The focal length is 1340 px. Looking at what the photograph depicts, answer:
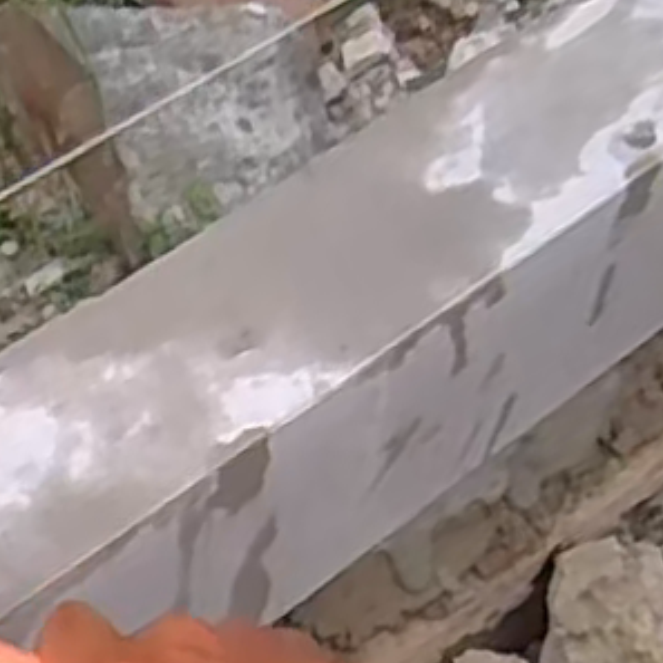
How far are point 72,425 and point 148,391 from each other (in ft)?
0.108

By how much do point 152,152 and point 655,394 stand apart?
410mm

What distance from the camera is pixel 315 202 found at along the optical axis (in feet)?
1.937

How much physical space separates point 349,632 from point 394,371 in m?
0.214

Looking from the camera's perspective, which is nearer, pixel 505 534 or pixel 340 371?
pixel 340 371

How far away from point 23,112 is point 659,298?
55.1cm

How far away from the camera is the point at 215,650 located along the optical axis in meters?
0.386

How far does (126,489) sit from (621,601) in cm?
38.2

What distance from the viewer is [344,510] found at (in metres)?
0.641

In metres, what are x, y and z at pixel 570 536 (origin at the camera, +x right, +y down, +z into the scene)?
(0.140, 0.121, 0.789)

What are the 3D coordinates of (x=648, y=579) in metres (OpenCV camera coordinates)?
(0.184, 0.145, 0.784)

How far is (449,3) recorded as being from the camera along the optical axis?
124.8cm

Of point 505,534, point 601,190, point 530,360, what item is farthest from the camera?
point 505,534

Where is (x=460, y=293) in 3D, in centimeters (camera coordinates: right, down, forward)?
(5.3, -1.5, 56.6)

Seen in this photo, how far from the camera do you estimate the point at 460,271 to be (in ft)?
1.880

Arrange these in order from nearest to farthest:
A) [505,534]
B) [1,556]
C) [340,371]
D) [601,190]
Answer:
[1,556], [340,371], [601,190], [505,534]

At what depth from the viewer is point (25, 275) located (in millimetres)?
1039

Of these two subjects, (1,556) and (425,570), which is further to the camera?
(425,570)

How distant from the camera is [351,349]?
1.792 ft

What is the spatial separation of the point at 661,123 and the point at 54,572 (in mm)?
344

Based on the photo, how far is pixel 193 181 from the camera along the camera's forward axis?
1018mm

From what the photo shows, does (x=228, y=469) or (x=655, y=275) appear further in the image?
(x=655, y=275)

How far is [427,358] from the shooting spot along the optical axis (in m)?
0.584
